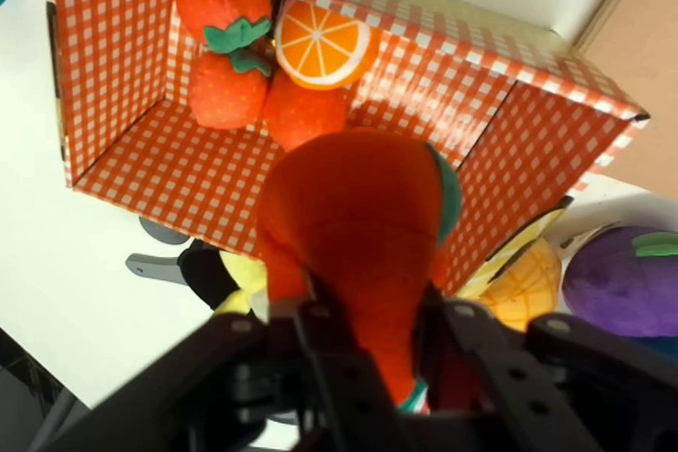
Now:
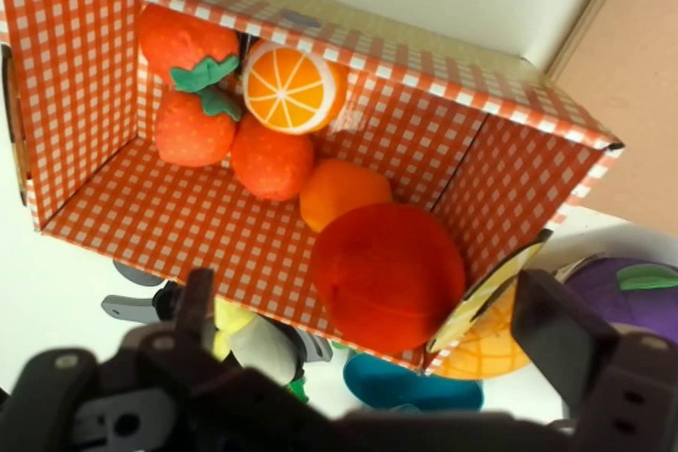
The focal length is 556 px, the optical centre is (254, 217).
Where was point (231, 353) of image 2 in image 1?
[251, 311]
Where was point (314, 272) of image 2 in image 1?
hidden
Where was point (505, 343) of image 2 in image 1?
[520, 308]
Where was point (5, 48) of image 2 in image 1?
[50, 5]
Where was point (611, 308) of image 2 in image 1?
[626, 273]
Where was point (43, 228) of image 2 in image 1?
[75, 184]
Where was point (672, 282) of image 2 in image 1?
out of view
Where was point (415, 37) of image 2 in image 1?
[449, 6]
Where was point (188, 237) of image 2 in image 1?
[214, 197]
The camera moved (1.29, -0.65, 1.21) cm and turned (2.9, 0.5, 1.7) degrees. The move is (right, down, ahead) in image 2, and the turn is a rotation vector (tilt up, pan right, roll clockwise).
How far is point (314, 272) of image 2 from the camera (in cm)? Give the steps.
Match in image 1: hidden, so can't triangulate
Depth ~ 30.5 cm
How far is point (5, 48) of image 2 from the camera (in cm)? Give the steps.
Match in image 1: (50, 5)
Lens distortion: small
Without the rotation = (50, 5) rotated by (-2.9, -0.5, -1.7) degrees = (42, 42)
Parallax in x = 42 - 5 = 37 px
Pixels from centre = 42 - 254 = -212 px
Depth = (focal length * move right - pixels from centre * move ahead) / parallax = (556 * 1.29 - (-212) * 1.21) / 37 = (717.24 - (-256.52)) / 37 = 973.76 / 37 = 26.3 cm
